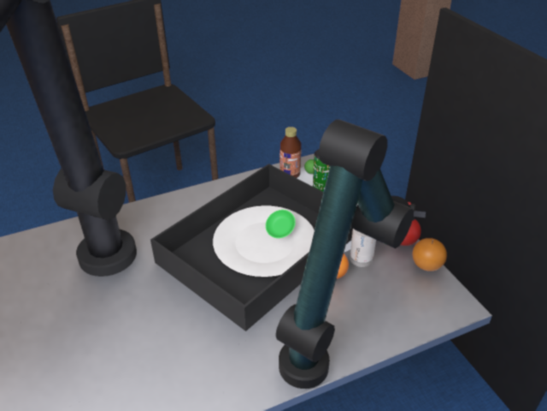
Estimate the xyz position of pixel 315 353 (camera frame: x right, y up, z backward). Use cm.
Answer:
(7.5, -26.1, -98.1)

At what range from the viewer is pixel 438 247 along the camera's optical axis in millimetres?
1250

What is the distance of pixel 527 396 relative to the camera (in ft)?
5.431

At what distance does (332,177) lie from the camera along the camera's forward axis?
2.880 feet

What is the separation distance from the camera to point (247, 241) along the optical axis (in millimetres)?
1354

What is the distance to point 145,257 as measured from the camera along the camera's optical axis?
1.326 m

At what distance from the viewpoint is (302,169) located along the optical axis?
1.599 metres

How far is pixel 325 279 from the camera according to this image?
36.94 inches

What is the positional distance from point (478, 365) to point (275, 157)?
143.1 centimetres

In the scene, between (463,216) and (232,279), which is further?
(463,216)

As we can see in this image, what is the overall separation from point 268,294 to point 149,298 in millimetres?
272

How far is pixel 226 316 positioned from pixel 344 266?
0.930 ft

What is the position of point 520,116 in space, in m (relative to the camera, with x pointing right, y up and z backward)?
(0.620, 0.224, -1.390)

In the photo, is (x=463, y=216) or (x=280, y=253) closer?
(x=280, y=253)

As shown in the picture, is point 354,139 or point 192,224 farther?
point 192,224

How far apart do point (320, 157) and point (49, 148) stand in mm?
2414

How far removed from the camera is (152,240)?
4.136ft

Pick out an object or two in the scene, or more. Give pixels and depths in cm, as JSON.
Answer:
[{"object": "plate", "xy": [256, 247], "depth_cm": 133.9}, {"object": "bottle", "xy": [291, 152], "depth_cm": 150.3}]
